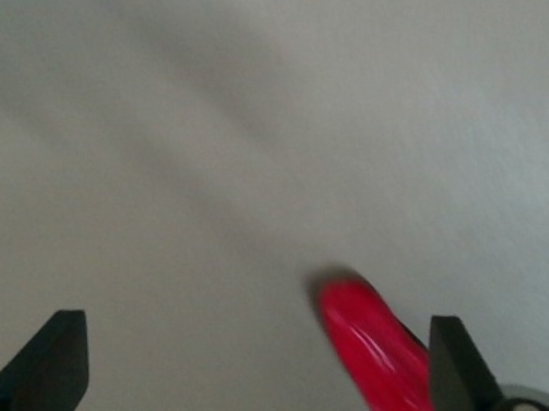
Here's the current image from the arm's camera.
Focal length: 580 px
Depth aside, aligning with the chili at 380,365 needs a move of 0.048 m to the right and 0.052 m down.
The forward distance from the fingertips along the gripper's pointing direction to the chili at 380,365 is 0.092 m.
